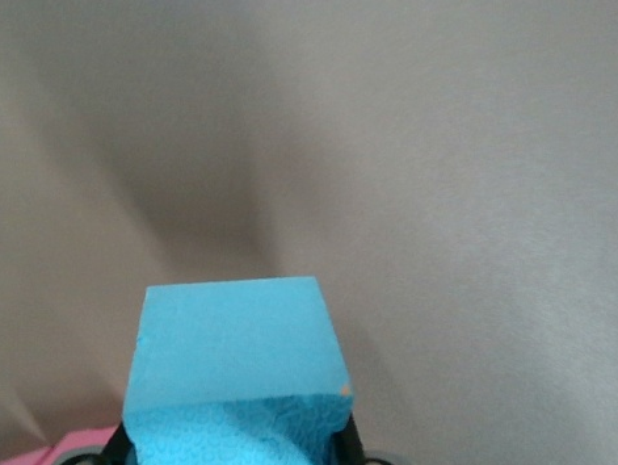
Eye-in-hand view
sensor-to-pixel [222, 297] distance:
0.159 metres
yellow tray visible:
no
